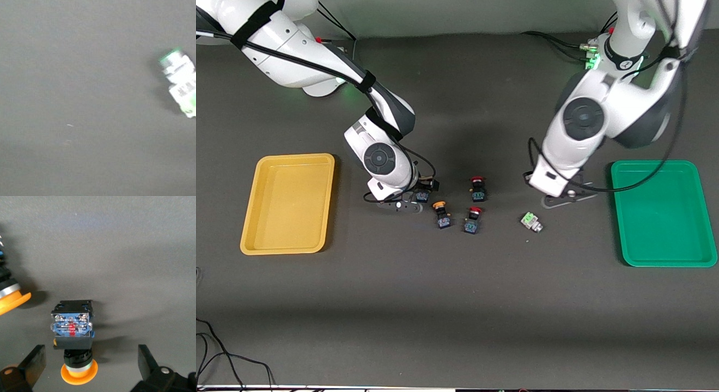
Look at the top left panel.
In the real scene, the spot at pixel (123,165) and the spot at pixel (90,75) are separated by 10.2 centimetres, point to point.
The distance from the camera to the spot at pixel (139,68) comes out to 34.8 centimetres.
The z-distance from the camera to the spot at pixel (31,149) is 38.6 centimetres.
